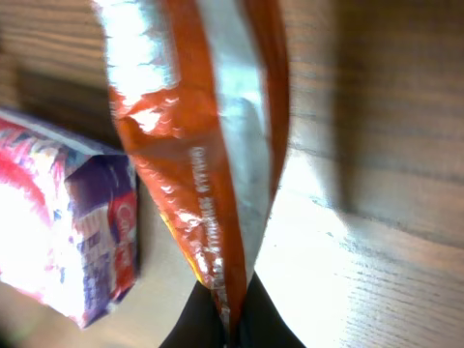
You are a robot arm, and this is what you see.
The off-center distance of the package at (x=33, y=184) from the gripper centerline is 0.107 meters to the left.
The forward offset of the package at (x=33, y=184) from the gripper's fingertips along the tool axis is 0.086 meters.
